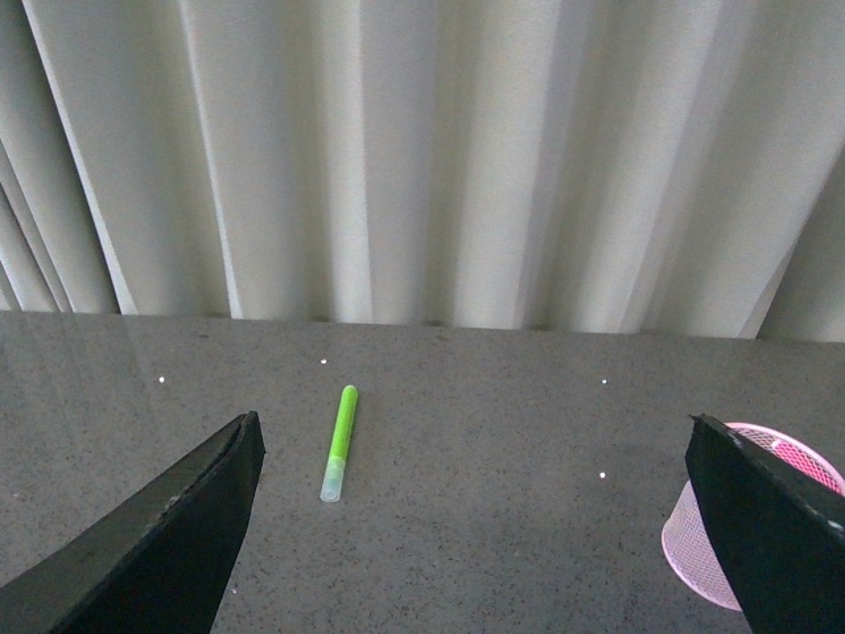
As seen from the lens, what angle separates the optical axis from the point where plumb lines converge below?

58°.

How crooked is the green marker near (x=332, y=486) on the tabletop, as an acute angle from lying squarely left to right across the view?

89°.

